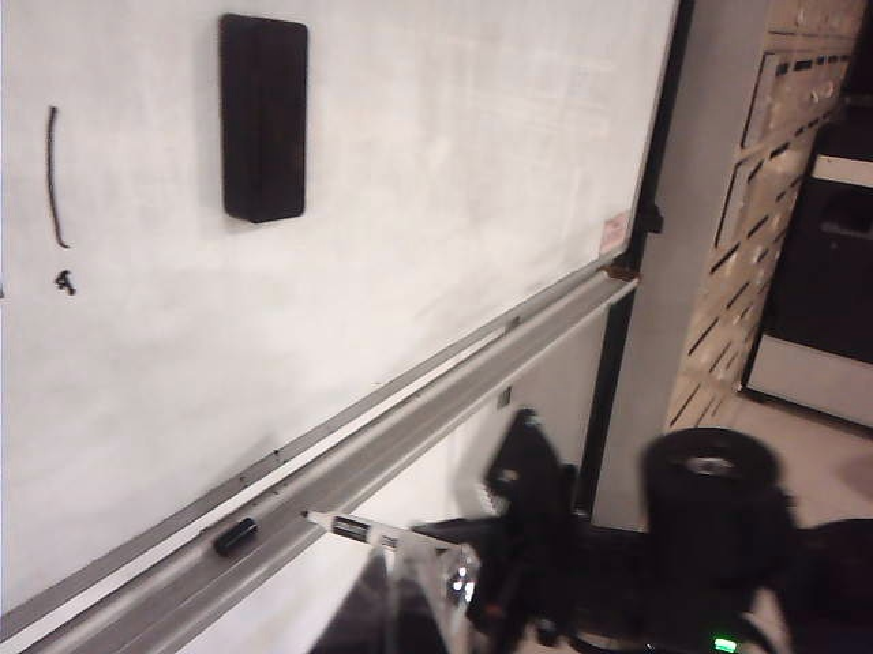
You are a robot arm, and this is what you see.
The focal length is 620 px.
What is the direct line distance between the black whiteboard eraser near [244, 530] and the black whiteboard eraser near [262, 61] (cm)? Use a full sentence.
A straight line from the black whiteboard eraser near [244, 530] to the black whiteboard eraser near [262, 61] would be 34.9 cm long.
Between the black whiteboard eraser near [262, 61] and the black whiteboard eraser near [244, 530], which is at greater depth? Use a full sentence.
When the black whiteboard eraser near [262, 61] and the black whiteboard eraser near [244, 530] are compared by camera distance, the farther is the black whiteboard eraser near [244, 530].
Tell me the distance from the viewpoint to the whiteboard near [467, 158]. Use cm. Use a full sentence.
From the lens, the whiteboard near [467, 158] is about 63.3 cm away.
